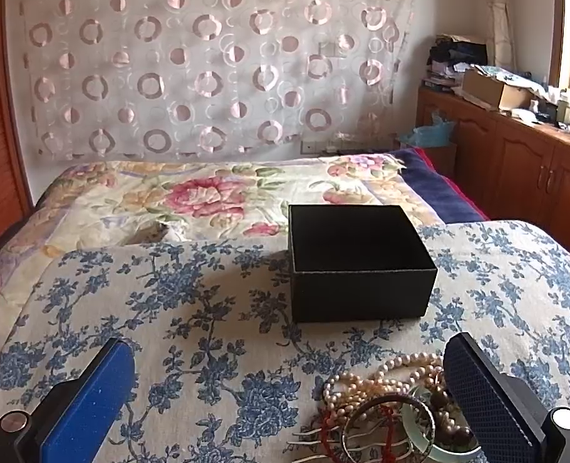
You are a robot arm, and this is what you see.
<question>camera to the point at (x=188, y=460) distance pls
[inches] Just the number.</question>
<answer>8.6</answer>
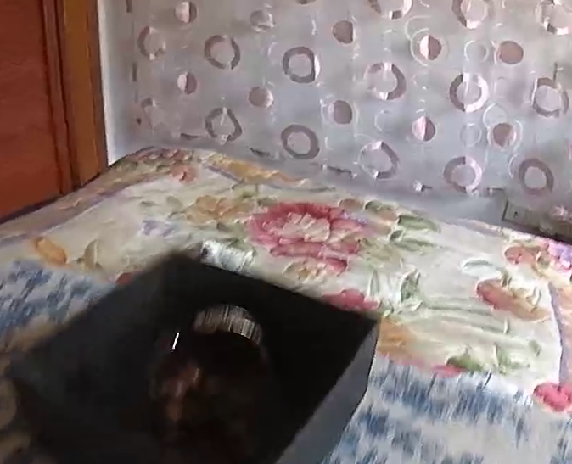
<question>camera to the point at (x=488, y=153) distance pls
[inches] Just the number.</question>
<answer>74.5</answer>
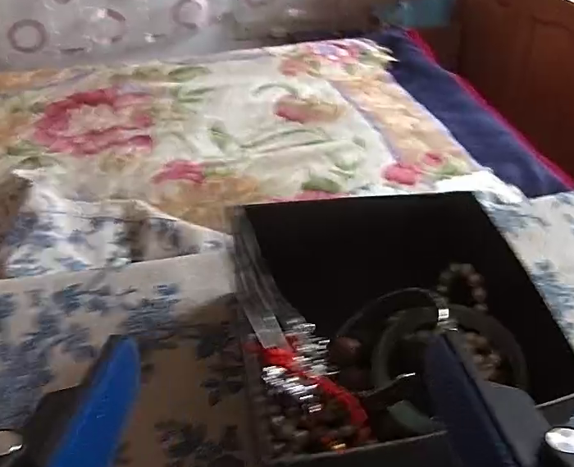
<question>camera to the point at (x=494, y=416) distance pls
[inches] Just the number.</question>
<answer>3.1</answer>
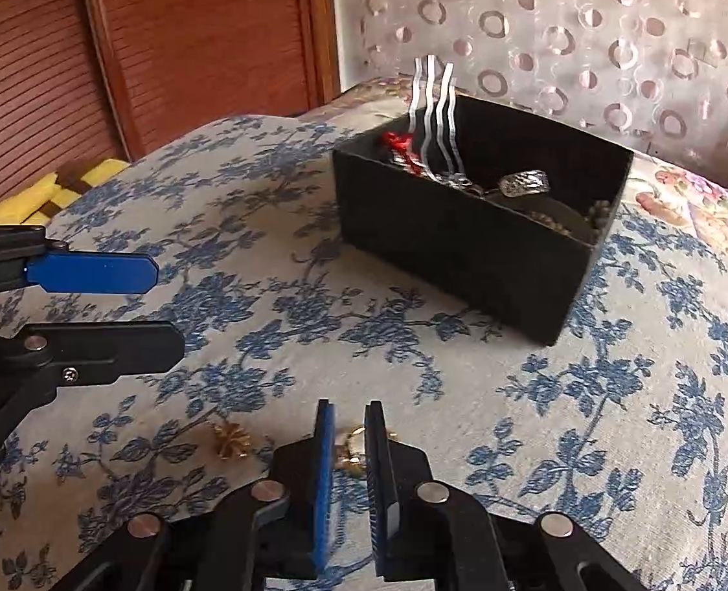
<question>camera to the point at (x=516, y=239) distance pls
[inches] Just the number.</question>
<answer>5.6</answer>
